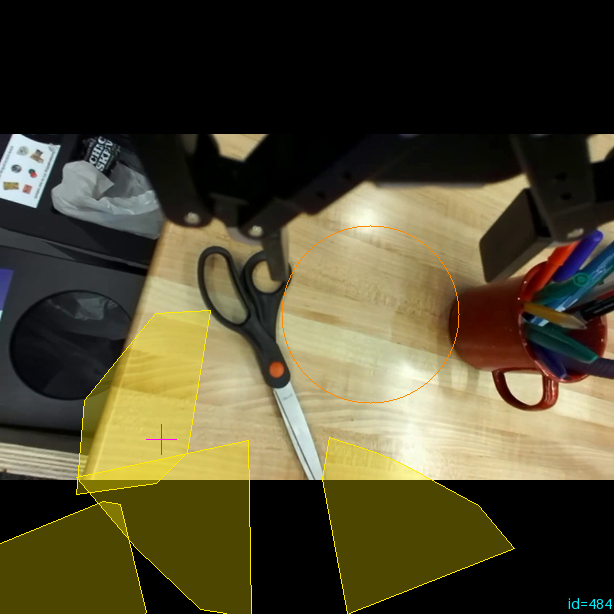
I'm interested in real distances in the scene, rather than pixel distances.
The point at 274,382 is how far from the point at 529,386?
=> 24.0 centimeters
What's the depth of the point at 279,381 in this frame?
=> 22.1 centimeters
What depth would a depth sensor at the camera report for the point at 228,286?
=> 23.1 centimeters
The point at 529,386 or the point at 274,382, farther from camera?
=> The point at 529,386
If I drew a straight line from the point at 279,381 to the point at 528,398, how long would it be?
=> 23.4 centimeters
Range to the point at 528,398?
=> 31.1 centimeters
